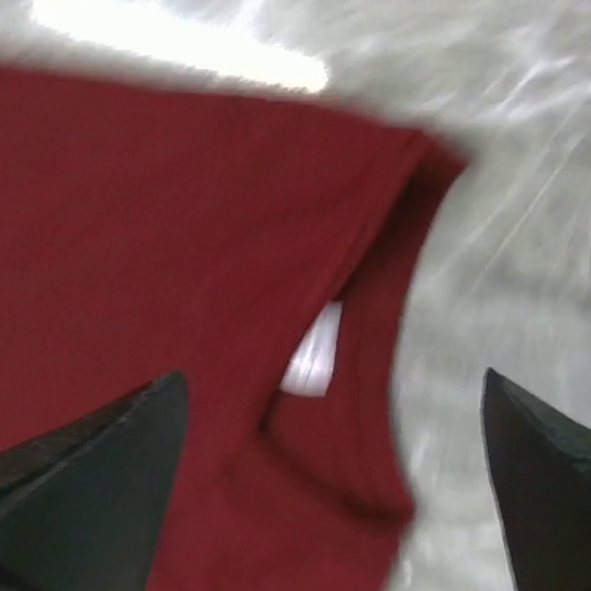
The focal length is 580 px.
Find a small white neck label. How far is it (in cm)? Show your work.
Location: (308, 372)
Edges: (300, 343), (335, 356)
Apparent size = sqrt((335 - 300)^2 + (356 - 343)^2) = 37 px
Actual size ≈ 1.5 cm
Depth = focal length * actual size / apparent size = 580 * 1.5 / 37 = 23.5 cm
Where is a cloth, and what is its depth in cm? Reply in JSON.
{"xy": [83, 239], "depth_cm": 23.9}
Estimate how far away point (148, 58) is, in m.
0.218
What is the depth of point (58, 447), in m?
0.095
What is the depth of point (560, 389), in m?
0.233
